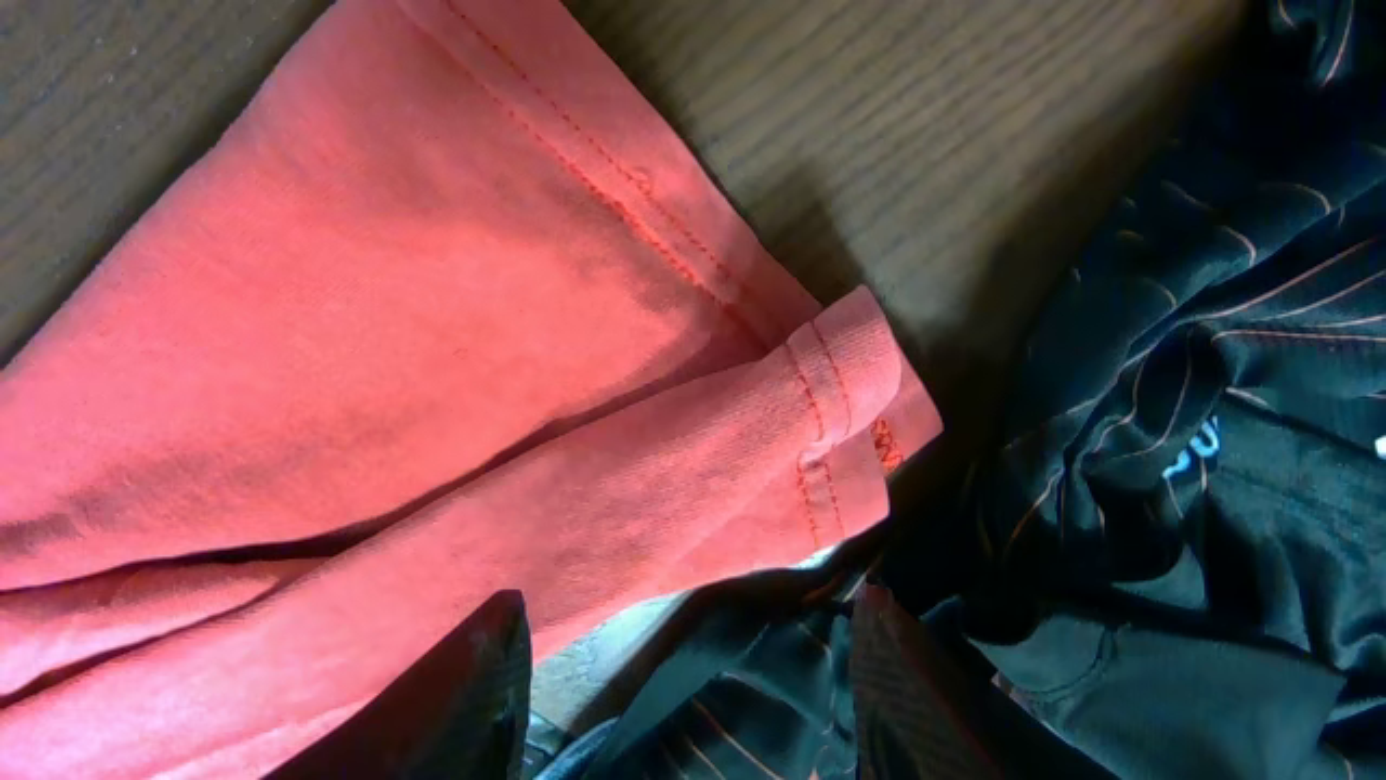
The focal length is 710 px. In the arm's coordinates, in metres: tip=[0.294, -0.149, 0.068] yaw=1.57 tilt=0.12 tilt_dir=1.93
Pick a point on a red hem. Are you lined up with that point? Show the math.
Red hem: at (834, 401)
Going straight down, the gripper lands at: (659, 462)
Error right in the picture ≈ 0.034 m
Error up in the picture ≈ 0.014 m
Picture right, in the arm's axes = (cos(yaw), sin(yaw)) = (cos(1.57), sin(1.57)) = (0.001, 1.000)
Picture up, in the arm's axes = (-sin(yaw), cos(yaw)) = (-1.000, 0.001)
Move = error right × picture right + error up × picture up = 0.034 × (0.001, 1.000) + 0.014 × (-1.000, 0.001) = (-0.014, 0.034) m
New position = tip + move = (0.294, -0.149) + (-0.014, 0.034) = (0.280, -0.115) m
Distance to move = √((-0.014)² + 0.034²) = 0.037 m
Lined up (within 0.02 m)? 0.037 ≥ 0.02, so no
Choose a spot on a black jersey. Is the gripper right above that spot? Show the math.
Black jersey: at (1170, 434)
Going straight down, the gripper lands at: (659, 462)
Error right in the picture ≈ 0.102 m
Error up in the picture ≈ 0.007 m
Picture right, in the arm's axes = (cos(yaw), sin(yaw)) = (cos(1.57), sin(1.57)) = (0.001, 1.000)
Picture up, in the arm's axes = (-sin(yaw), cos(yaw)) = (-1.000, 0.001)
Move = error right × picture right + error up × picture up = 0.102 × (0.001, 1.000) + 0.007 × (-1.000, 0.001) = (-0.007, 0.102) m
New position = tip + move = (0.294, -0.149) + (-0.007, 0.102) = (0.287, -0.047) m
Distance to move = √((-0.007)² + 0.102²) = 0.102 m
Lined up (within 0.02 m)? 0.102 ≥ 0.02, so no
